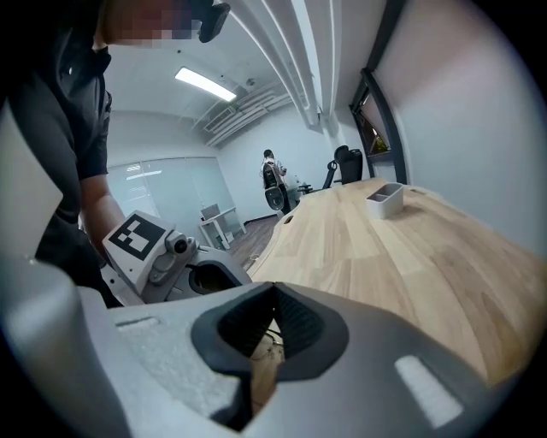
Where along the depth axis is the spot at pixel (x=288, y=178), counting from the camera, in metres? Approx. 3.43 m
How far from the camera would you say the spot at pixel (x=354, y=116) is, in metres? Approx. 1.56 m
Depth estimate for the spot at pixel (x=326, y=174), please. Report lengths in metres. Approx. 3.07 m
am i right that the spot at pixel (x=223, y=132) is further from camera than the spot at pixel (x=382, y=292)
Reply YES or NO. YES
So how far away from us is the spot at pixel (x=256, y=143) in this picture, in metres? Approx. 3.35 m
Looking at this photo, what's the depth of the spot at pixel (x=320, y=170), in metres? Approx. 3.08 m
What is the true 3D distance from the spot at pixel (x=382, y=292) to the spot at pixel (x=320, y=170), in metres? Approx. 3.38 m
